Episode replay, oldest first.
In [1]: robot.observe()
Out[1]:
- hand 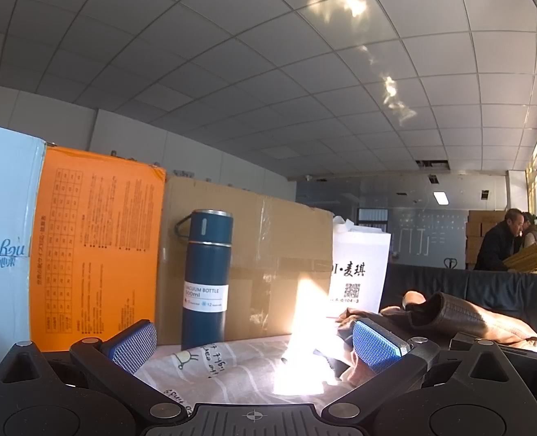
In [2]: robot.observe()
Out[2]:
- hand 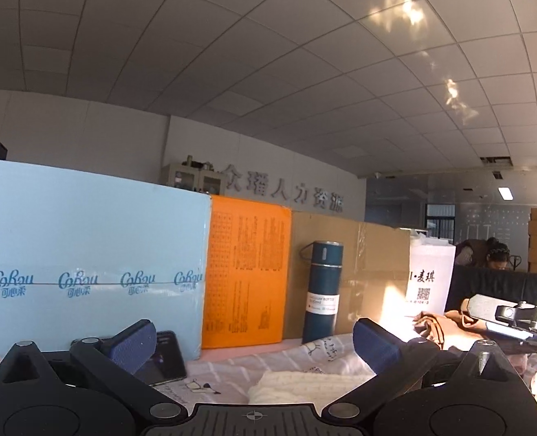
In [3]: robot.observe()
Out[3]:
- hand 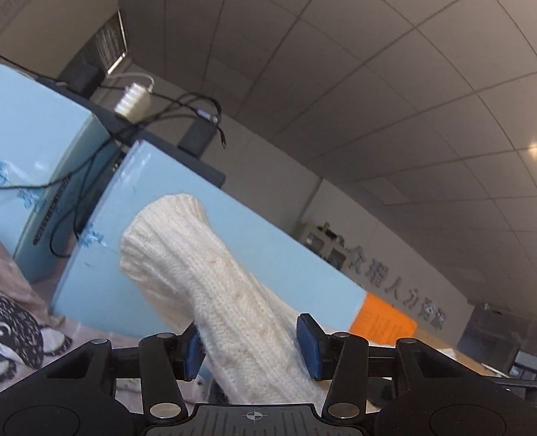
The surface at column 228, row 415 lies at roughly 6 cm from the camera.
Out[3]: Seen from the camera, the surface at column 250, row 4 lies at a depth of 195 cm.
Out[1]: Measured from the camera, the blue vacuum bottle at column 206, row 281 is 41 cm away.
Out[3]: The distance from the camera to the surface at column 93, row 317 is 33 cm.
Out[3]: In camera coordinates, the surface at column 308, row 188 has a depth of 440 cm.
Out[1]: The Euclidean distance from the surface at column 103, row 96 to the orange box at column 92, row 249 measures 365 cm.
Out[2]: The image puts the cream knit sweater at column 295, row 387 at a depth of 32 cm.
